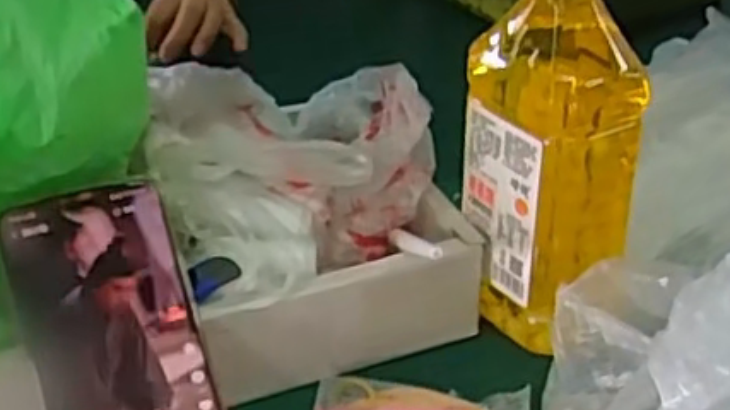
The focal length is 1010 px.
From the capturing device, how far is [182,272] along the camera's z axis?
493mm

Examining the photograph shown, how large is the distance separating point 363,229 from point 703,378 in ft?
0.754

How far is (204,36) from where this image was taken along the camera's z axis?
0.869m

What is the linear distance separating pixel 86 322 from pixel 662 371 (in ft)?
0.838

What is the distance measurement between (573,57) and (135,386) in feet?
0.860

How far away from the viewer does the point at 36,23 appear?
405mm

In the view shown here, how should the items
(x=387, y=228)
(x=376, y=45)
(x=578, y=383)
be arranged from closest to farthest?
1. (x=578, y=383)
2. (x=387, y=228)
3. (x=376, y=45)

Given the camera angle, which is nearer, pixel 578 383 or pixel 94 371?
pixel 94 371

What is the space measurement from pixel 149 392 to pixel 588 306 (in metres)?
0.225

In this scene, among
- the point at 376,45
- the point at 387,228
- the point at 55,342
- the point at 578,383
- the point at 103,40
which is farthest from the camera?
the point at 376,45

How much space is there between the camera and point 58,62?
40.2cm

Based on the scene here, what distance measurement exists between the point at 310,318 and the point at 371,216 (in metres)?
0.082

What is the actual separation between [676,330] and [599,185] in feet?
0.409

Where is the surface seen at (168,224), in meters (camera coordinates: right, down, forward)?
(-0.096, 0.009, 0.501)

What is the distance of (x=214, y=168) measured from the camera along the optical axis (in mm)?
513

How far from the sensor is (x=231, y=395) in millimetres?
510

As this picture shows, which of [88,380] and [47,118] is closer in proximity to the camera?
[47,118]

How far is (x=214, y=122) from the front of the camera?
565mm

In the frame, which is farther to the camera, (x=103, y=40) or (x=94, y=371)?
(x=94, y=371)

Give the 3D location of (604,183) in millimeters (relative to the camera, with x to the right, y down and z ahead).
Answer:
(128, -11, 533)

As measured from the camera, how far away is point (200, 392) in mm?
476

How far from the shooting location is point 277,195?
1.749 feet

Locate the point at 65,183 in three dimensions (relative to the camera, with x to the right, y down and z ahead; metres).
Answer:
(-0.146, -0.011, 0.505)
